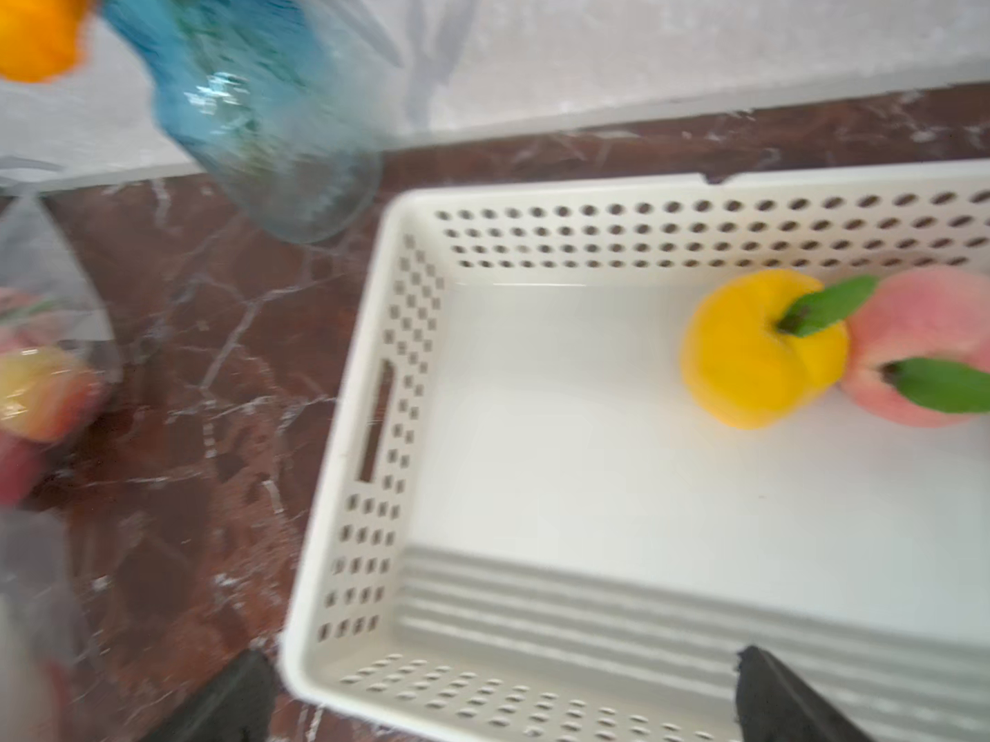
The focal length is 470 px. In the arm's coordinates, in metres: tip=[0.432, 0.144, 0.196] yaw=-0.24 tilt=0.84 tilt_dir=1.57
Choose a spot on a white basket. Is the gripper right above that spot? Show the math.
White basket: pixel (713, 229)
Where the gripper would land: (584, 613)
Gap right in the image ≈ 0.085 m
Gap up in the image ≈ 0.188 m
Image right, in the arm's axes = (cos(yaw), sin(yaw)) = (cos(-0.24), sin(-0.24)) = (0.971, -0.238)
Image up, in the arm's axes = (-sin(yaw), cos(yaw)) = (0.238, 0.971)
Move = gap right × image right + gap up × image up = 0.085 × (0.971, -0.238) + 0.188 × (0.238, 0.971) = (0.127, 0.162) m
Goal = tip + move = (0.432, 0.144) + (0.127, 0.162) = (0.559, 0.306) m
Length of the move = √(0.127² + 0.162²) = 0.206 m
Lined up (within 0.02 m)? 0.206 ≥ 0.02, so no
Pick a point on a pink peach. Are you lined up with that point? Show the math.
Pink peach: pixel (942, 336)
Where the gripper would land: (584, 613)
Gap right in the image ≈ 0.165 m
Gap up in the image ≈ 0.111 m
Image right, in the arm's axes = (cos(yaw), sin(yaw)) = (cos(-0.24), sin(-0.24)) = (0.971, -0.238)
Image up, in the arm's axes = (-sin(yaw), cos(yaw)) = (0.238, 0.971)
Move = gap right × image right + gap up × image up = 0.165 × (0.971, -0.238) + 0.111 × (0.238, 0.971) = (0.187, 0.069) m
Goal = tip + move = (0.432, 0.144) + (0.187, 0.069) = (0.619, 0.213) m
Length of the move = √(0.187² + 0.069²) = 0.199 m
Lined up (within 0.02 m)? 0.199 ≥ 0.02, so no
